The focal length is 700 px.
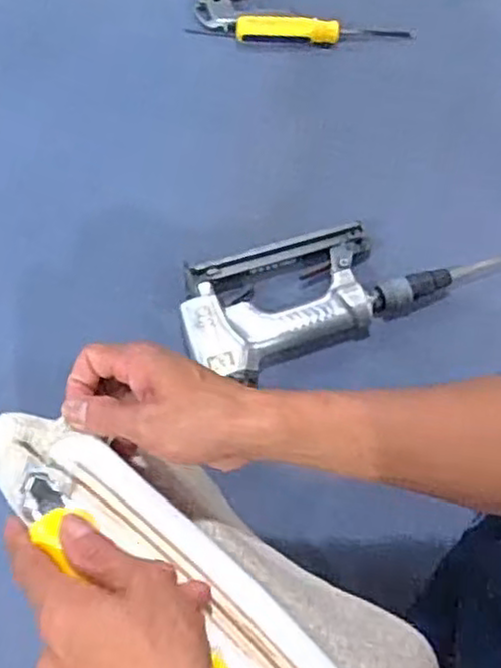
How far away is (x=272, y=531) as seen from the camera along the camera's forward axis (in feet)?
2.036

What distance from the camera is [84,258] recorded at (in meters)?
0.692

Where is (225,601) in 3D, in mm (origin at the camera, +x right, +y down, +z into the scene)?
(-15, 148, 420)

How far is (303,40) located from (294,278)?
11.14 inches

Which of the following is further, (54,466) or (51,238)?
(51,238)

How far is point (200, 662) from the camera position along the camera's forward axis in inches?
13.20

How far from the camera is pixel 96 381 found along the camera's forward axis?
45.4 cm

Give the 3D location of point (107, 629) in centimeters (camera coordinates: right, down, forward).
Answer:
(-6.6, 13.2, 34.0)

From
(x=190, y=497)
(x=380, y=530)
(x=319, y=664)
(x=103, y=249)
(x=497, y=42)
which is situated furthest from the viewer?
(x=497, y=42)

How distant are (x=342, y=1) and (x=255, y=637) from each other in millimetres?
652

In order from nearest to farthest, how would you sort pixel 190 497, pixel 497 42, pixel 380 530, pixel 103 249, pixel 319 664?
1. pixel 319 664
2. pixel 190 497
3. pixel 380 530
4. pixel 103 249
5. pixel 497 42

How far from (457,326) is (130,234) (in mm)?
333

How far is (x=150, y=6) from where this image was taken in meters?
0.772

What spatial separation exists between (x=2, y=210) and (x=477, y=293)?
491 millimetres

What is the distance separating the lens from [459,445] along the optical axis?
0.411m

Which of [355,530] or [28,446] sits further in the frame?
[355,530]

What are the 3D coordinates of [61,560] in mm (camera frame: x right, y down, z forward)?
(-99, 116, 382)

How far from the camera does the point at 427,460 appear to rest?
16.33 inches

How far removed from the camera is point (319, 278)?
0.677 m

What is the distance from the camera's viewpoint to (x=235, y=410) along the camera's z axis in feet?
1.363

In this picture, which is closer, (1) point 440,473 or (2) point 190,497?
(1) point 440,473

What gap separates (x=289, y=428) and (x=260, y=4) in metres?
0.555

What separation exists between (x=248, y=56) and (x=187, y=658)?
0.623m
